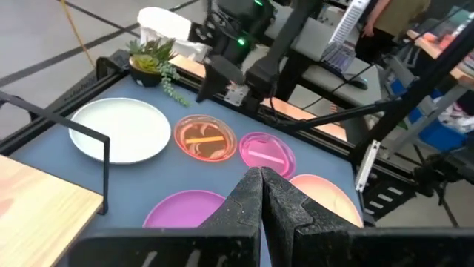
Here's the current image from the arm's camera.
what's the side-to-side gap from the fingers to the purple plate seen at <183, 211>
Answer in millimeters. left by 114 millimeters
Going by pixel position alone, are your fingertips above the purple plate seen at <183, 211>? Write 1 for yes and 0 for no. 1
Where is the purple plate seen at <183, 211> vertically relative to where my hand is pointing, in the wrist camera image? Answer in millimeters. down by 224 millimeters
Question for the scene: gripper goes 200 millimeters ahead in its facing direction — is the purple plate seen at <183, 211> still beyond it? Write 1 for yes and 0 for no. 1
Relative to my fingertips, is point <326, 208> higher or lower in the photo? lower
